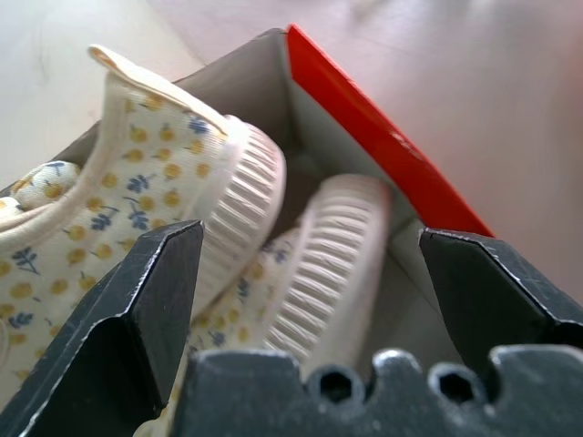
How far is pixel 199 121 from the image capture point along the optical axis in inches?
5.16

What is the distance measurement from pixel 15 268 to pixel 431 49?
23.1 centimetres

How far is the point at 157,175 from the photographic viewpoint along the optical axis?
0.131 metres

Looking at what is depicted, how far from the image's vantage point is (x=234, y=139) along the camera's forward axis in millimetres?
134

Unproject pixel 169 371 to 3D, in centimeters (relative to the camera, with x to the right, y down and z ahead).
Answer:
(-2.3, 3.0, 7.1)

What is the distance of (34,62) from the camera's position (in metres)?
0.223

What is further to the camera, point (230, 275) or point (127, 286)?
point (230, 275)

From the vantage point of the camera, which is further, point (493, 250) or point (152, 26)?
point (152, 26)

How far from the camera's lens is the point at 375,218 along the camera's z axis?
0.134 meters

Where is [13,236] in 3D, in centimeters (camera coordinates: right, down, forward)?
(-9.3, 0.6, 12.1)

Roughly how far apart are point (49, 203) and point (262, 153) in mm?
82

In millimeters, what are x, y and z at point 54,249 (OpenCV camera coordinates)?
(-82, 11, 126)

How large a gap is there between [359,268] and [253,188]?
0.048m

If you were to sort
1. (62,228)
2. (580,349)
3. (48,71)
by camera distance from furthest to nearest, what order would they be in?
(48,71) > (62,228) > (580,349)

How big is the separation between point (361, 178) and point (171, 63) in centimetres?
14.5

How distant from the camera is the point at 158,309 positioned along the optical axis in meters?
0.067

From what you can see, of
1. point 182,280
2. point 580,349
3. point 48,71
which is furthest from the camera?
point 48,71

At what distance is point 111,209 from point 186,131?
3.9cm

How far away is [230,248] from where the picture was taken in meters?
0.134

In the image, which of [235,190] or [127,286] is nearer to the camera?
[127,286]

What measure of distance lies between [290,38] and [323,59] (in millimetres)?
19

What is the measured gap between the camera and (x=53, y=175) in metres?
0.137

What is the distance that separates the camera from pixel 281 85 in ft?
0.524
